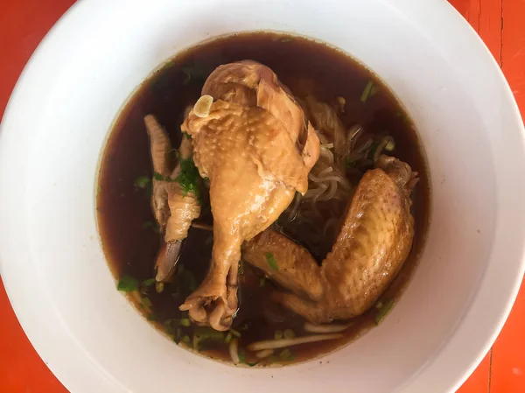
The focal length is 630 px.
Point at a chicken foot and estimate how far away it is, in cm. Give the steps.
Pixel: (169, 197)
Edges: (151, 115), (171, 276)
Span in pixels = √((171 - 151)² + (276 - 115)²) = 162 px
Actual span ≈ 7.3 cm
Depth = focal length × actual span / span in pixels = 630 × 7.3 / 162 = 28.4 cm
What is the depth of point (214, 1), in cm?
27.4
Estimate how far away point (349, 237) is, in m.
0.264
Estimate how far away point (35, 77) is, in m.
0.248
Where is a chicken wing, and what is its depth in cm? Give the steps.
Pixel: (351, 250)
Edges: (286, 306), (416, 182)
Span in pixels = √((416 - 286)² + (306 - 182)²) = 180 px
Actual span ≈ 7.5 cm
Depth = focal length × actual span / span in pixels = 630 × 7.5 / 180 = 26.2 cm
